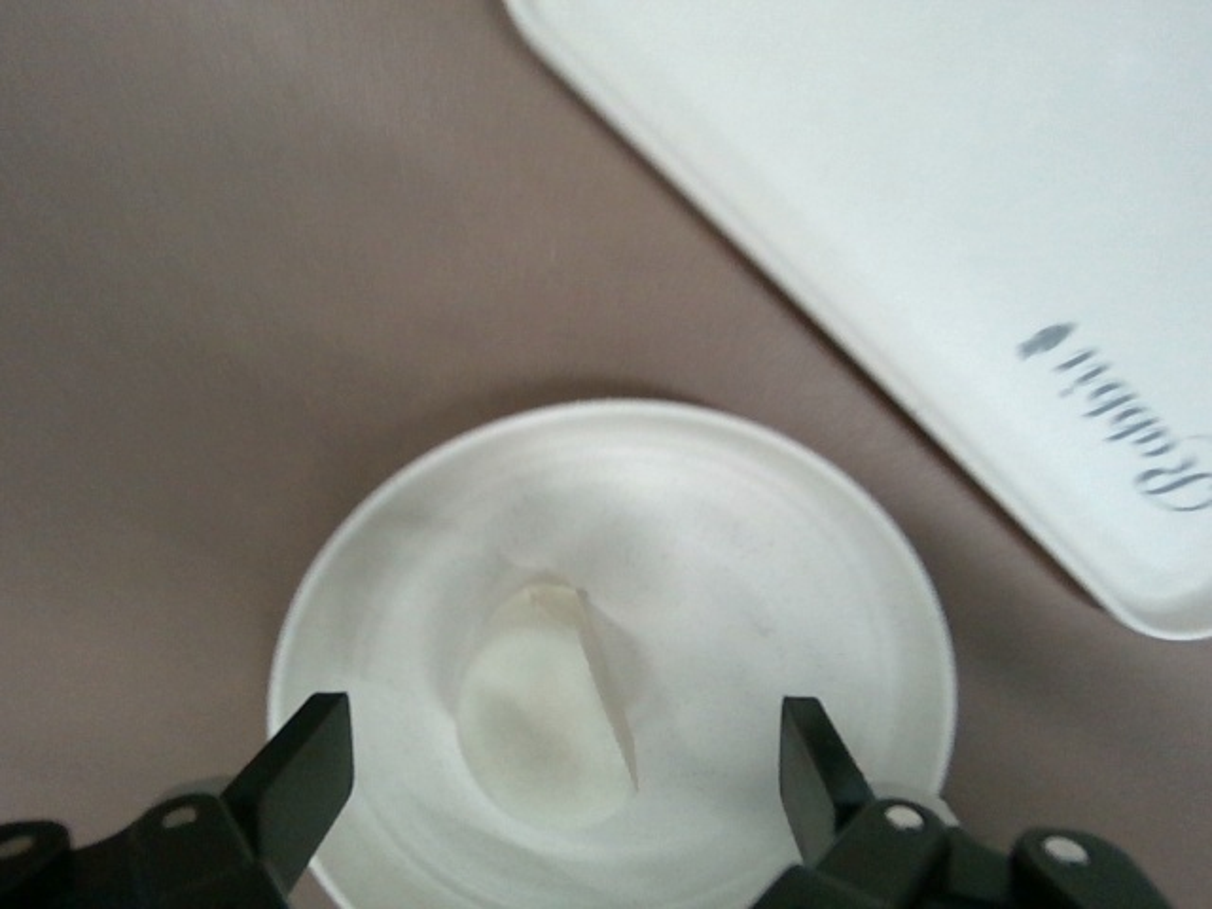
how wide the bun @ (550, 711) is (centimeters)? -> 4.2 cm
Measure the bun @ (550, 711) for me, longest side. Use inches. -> 2.4 in
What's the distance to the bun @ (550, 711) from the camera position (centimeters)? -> 20.4 cm
